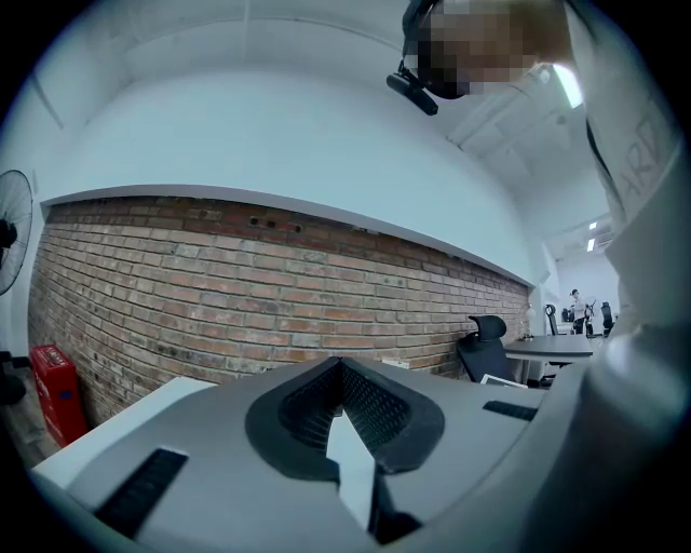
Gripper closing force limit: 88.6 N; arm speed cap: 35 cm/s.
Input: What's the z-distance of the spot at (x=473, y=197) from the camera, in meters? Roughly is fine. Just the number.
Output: 1.18
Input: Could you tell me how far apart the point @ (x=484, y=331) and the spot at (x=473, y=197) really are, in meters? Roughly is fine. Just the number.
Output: 1.19
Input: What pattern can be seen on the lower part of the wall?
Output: It has rows of reddish-brown bricks with pale mortar lines between them.
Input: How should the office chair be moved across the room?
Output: Roll it slowly, holding the backrest
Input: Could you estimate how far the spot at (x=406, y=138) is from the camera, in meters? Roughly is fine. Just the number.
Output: 0.99
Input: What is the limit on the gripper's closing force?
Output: 88.6 N
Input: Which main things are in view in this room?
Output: Wall, fan, red box, chair, desk, person, gripper
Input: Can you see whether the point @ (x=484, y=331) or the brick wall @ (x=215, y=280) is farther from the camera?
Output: point @ (x=484, y=331)
